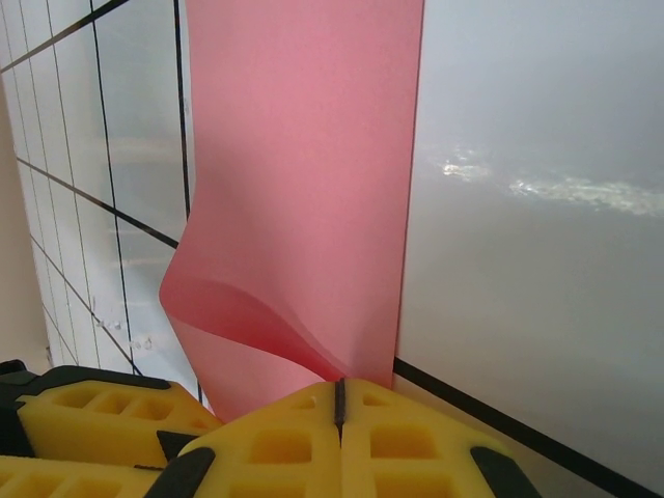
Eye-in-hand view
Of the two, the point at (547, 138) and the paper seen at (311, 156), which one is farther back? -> the paper seen at (311, 156)
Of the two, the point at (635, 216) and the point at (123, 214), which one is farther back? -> the point at (123, 214)
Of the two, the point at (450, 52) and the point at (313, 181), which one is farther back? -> the point at (313, 181)
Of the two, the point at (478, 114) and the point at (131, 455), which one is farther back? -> the point at (131, 455)
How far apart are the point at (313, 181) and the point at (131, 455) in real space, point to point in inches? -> around 3.5 in
